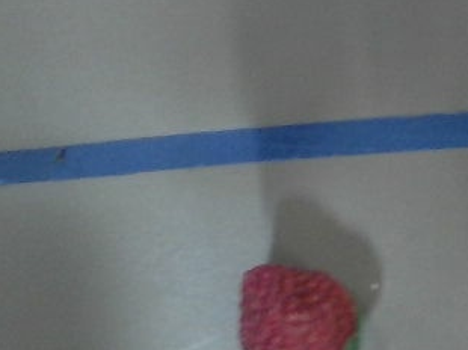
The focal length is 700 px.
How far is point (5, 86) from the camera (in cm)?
19.8
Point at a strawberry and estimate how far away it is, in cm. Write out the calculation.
Location: (296, 331)
Edge pixels: (240, 325), (357, 325)
Size in the image = 357 - 240 = 117 px
True size ≈ 3.1 cm
Depth = focal length * true size / size in the image = 700 * 3.1 / 117 = 18.5 cm
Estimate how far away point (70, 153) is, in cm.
20.0
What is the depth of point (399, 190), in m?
0.19
